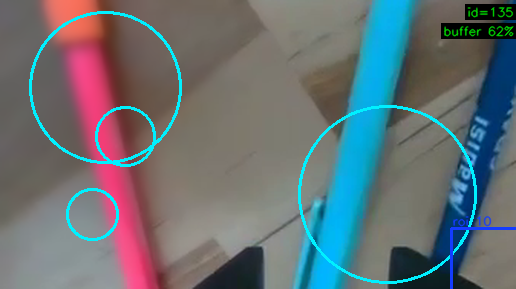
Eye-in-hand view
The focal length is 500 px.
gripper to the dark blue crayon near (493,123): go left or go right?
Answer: Right!
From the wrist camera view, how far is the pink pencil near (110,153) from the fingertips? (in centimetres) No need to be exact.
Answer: The pink pencil near (110,153) is 6 centimetres away.
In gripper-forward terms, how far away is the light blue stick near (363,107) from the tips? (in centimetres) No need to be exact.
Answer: About 1 centimetre along the axis.
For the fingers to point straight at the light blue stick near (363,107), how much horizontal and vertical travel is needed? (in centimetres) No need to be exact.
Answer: Translate 1 centimetre to the right and 3 centimetres up.
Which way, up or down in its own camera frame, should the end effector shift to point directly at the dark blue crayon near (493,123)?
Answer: Shift up.
